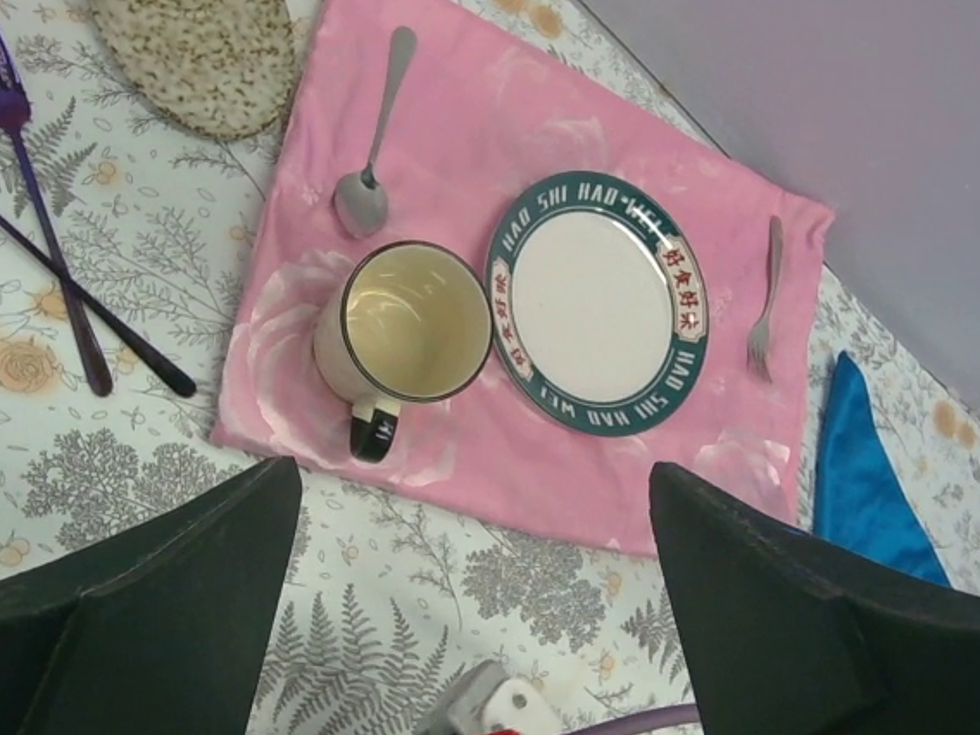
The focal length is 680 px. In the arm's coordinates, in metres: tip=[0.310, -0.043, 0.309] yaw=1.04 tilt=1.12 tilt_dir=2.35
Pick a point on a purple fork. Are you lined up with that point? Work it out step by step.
Purple fork: pixel (9, 97)
Going straight down, the gripper lands at: (247, 499)
Offset right in the picture ≈ -0.142 m
Offset up in the picture ≈ 0.215 m
Picture right, in the arm's axes = (cos(yaw), sin(yaw)) = (cos(1.04), sin(1.04)) = (0.506, 0.862)
Picture up, in the arm's axes = (-sin(yaw), cos(yaw)) = (-0.862, 0.506)
Move = offset right · picture right + offset up · picture up = -0.142 · (0.506, 0.862) + 0.215 · (-0.862, 0.506) = (-0.257, -0.014) m
New position = tip + move = (0.310, -0.043) + (-0.257, -0.014) = (0.053, -0.057) m
Distance to move = √((-0.257)² + (-0.014)²) = 0.257 m
Lined up (within 0.02 m)? 0.257 ≥ 0.02, so no
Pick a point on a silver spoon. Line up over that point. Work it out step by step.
Silver spoon: pixel (371, 149)
Going straight down, the gripper lands at: (247, 499)
Offset right in the picture ≈ 0.063 m
Offset up in the picture ≈ 0.235 m
Picture right, in the arm's axes = (cos(yaw), sin(yaw)) = (cos(1.04), sin(1.04)) = (0.506, 0.862)
Picture up, in the arm's axes = (-sin(yaw), cos(yaw)) = (-0.862, 0.506)
Move = offset right · picture right + offset up · picture up = 0.063 · (0.506, 0.862) + 0.235 · (-0.862, 0.506) = (-0.171, 0.173) m
New position = tip + move = (0.310, -0.043) + (-0.171, 0.173) = (0.139, 0.130) m
Distance to move = √((-0.171)² + 0.173²) = 0.243 m
Lined up before the move (within 0.02 m)? 0.243 ≥ 0.02, so no
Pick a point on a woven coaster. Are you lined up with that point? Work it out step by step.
Woven coaster: pixel (199, 45)
Going straight down, the gripper lands at: (247, 499)
Offset right in the picture ≈ -0.050 m
Offset up in the picture ≈ 0.275 m
Picture right, in the arm's axes = (cos(yaw), sin(yaw)) = (cos(1.04), sin(1.04)) = (0.506, 0.862)
Picture up, in the arm's axes = (-sin(yaw), cos(yaw)) = (-0.862, 0.506)
Move = offset right · picture right + offset up · picture up = -0.050 · (0.506, 0.862) + 0.275 · (-0.862, 0.506) = (-0.262, 0.096) m
New position = tip + move = (0.310, -0.043) + (-0.262, 0.096) = (0.048, 0.053) m
Distance to move = √((-0.262)² + 0.096²) = 0.279 m
Lined up (within 0.02 m)? 0.279 ≥ 0.02, so no
